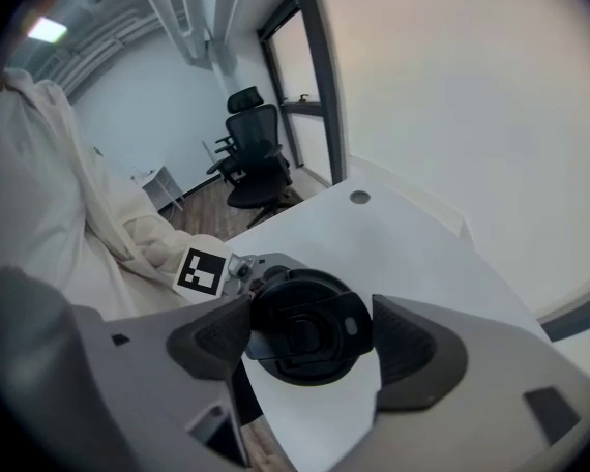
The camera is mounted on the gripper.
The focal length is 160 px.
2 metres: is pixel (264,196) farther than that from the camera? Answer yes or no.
No.
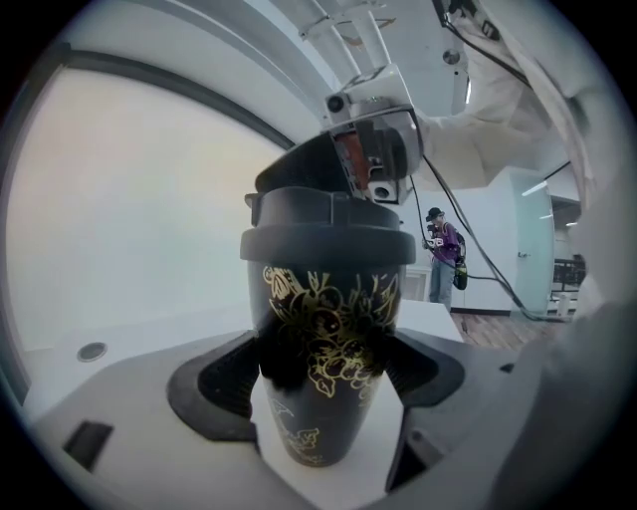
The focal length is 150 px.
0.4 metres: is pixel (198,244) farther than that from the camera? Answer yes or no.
Yes.
